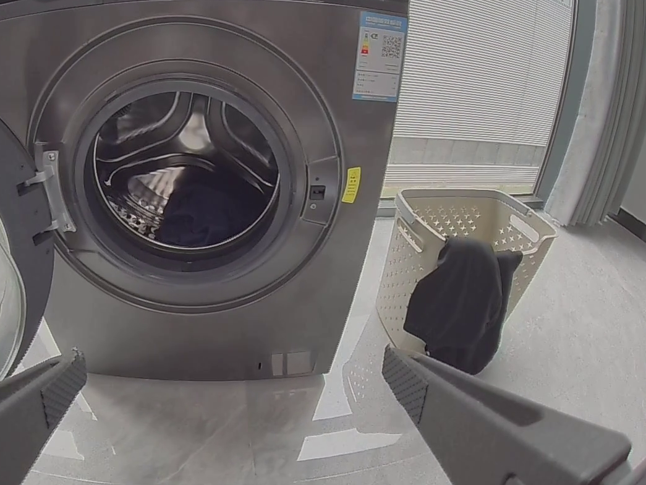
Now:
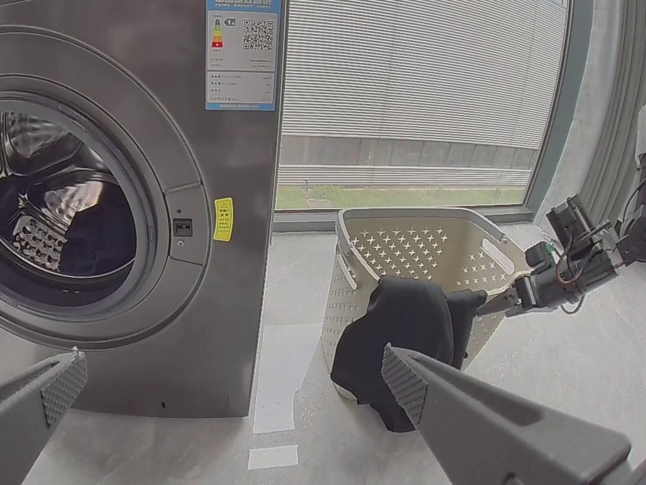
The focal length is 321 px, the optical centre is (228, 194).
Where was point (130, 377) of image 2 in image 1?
[237, 338]
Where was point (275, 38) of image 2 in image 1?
[401, 49]
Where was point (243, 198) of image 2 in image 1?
[367, 169]
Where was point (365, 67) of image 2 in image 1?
hidden
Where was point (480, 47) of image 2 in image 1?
[496, 51]
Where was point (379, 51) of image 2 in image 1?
[409, 53]
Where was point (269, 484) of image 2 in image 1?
[355, 430]
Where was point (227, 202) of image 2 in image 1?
[356, 171]
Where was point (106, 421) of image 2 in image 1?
[198, 389]
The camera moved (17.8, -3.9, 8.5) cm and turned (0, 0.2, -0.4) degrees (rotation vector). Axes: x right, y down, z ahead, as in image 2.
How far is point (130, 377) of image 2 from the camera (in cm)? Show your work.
Same point in image 1: (237, 338)
Lens distortion: too large to triangulate
Depth by eye ≈ 48.9 cm
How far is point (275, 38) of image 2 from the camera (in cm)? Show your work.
Same point in image 1: (401, 49)
Lens distortion: too large to triangulate
Depth by eye ≈ 27.4 cm
